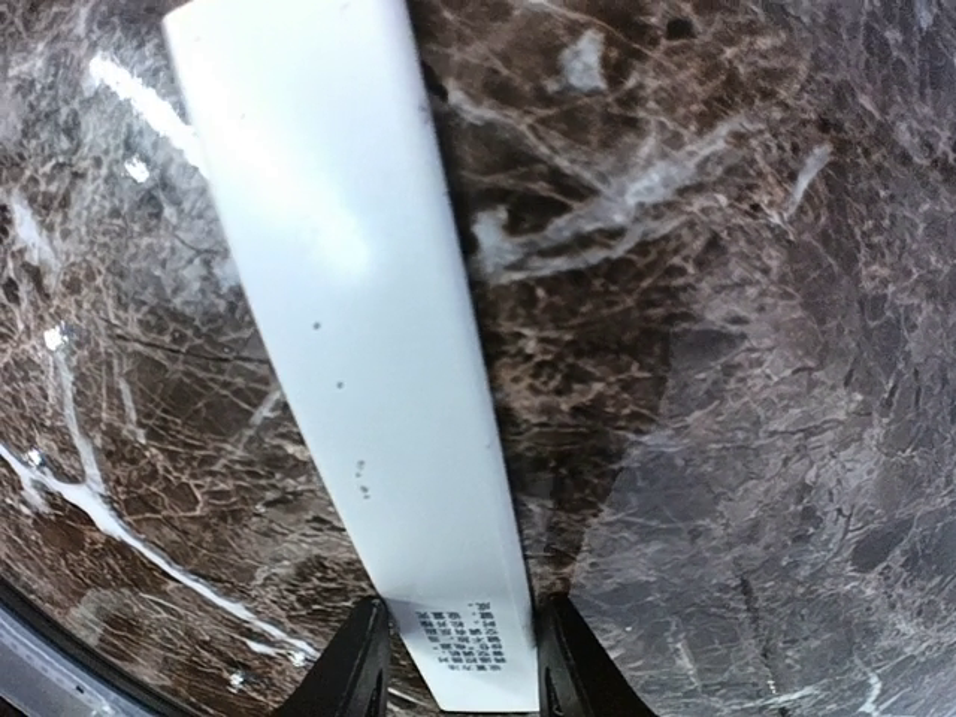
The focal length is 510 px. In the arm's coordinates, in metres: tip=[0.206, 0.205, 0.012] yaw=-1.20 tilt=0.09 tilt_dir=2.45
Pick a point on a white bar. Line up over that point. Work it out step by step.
White bar: pixel (303, 90)
Going straight down, the gripper lands at: (466, 619)
Error right in the picture: about -0.016 m
Error up in the picture: about 0.093 m
Picture right, in the arm's axes = (cos(yaw), sin(yaw)) = (cos(-1.20), sin(-1.20)) = (0.362, -0.932)
Picture up, in the arm's axes = (-sin(yaw), cos(yaw)) = (0.932, 0.362)
Move = error right * picture right + error up * picture up = -0.016 * (0.362, -0.932) + 0.093 * (0.932, 0.362) = (0.081, 0.049) m
New position = tip + move = (0.206, 0.205) + (0.081, 0.049) = (0.287, 0.254) m
Length of the move = sqrt(0.081^2 + 0.049^2) = 0.095 m
Lined up to begin with (within 0.02 m)? 0.095 >= 0.02, so no
